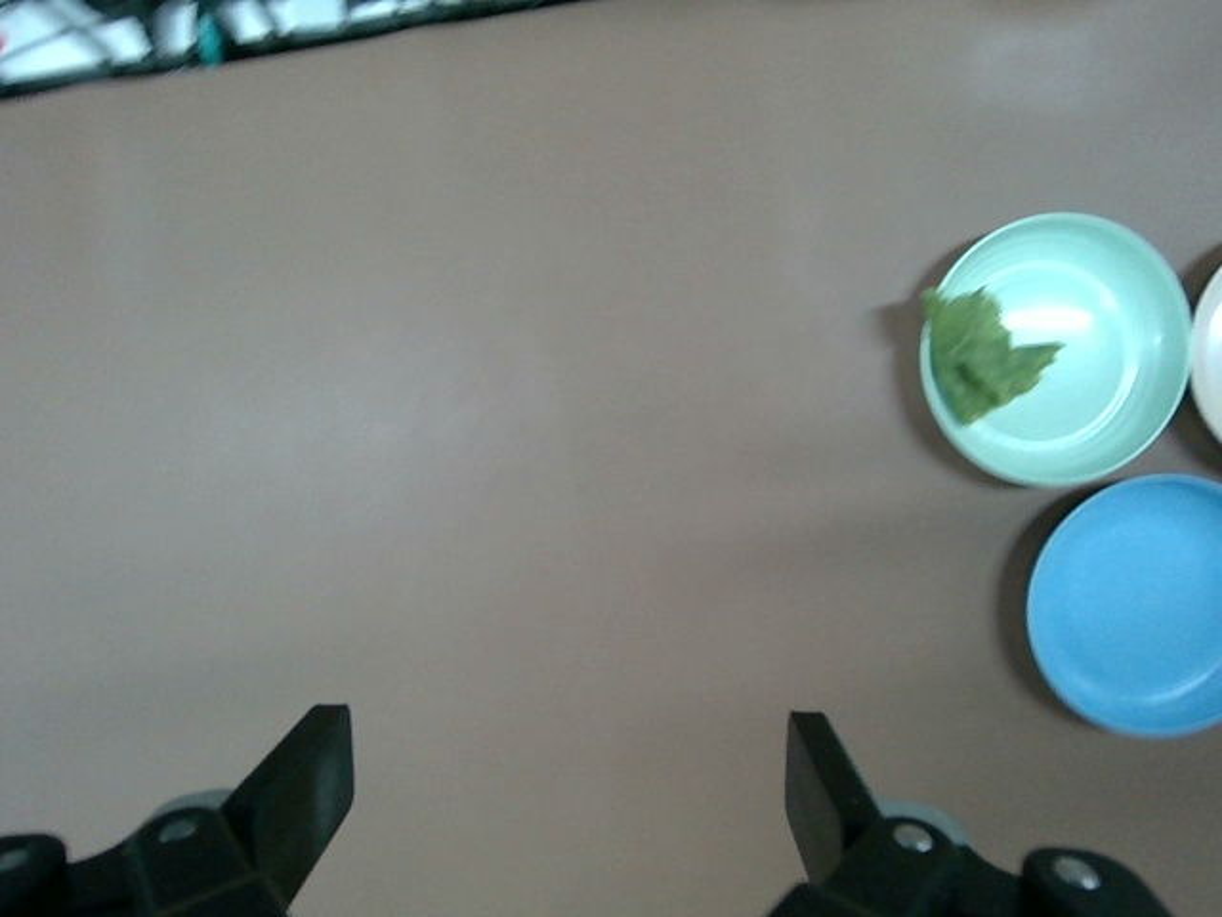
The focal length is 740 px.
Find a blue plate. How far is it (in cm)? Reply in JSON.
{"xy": [1127, 581], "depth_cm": 56.8}
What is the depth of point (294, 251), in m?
0.57
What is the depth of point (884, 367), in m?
0.57
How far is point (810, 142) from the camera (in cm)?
56.3
